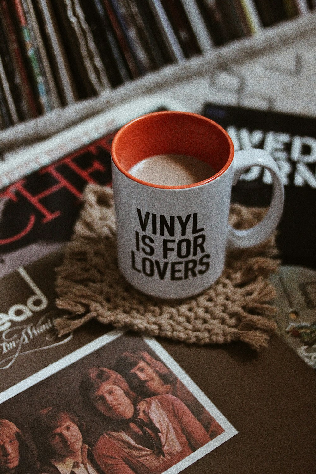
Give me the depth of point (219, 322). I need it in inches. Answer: 19 in
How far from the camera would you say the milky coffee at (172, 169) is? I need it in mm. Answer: 484 mm
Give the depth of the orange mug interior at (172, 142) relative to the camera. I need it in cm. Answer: 49 cm
